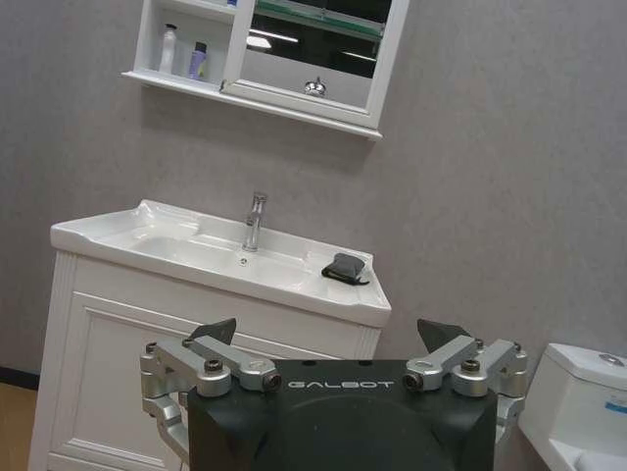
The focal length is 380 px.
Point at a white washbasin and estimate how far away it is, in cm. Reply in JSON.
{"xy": [158, 237], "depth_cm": 115.7}
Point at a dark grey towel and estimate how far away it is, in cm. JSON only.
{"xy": [347, 267], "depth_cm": 117.9}
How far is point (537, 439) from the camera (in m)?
1.243
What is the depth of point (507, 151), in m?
1.230
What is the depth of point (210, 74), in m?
1.241
